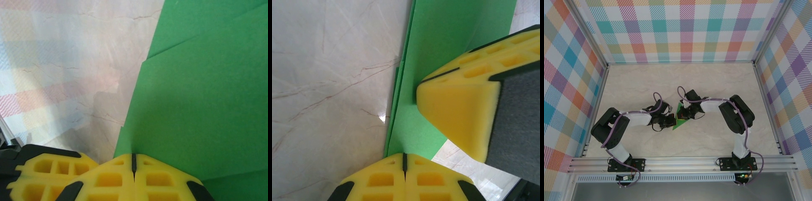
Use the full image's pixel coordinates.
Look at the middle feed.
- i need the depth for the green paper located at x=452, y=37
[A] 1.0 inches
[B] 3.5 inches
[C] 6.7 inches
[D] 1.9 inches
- [B]
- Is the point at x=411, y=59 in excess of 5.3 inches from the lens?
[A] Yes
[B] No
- [B]
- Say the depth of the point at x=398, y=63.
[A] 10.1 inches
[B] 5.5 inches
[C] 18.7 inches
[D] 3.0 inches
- [D]
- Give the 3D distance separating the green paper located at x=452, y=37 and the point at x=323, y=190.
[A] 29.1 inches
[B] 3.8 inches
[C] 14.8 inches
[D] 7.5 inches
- [B]
